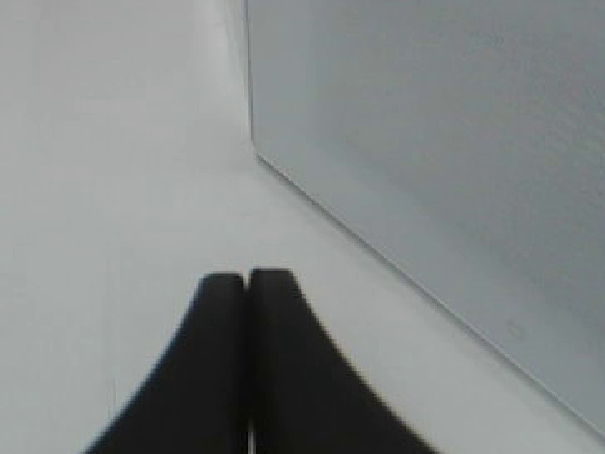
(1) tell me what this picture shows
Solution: it's a blurry close-up of a plain pale surface with a flat grey panel on the right and dark gripper fingers at the bottom.
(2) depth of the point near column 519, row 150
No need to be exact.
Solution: 31 centimetres
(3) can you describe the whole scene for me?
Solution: most of the view is a smooth, pale grey-white surface with a large, flat bluish-grey panel coming in from the upper right. two dark gripper fingers sit close together at the bottom. the image is soft and there are no obvious loose objects around.
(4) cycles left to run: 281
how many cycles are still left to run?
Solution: there are 281 cycles left.
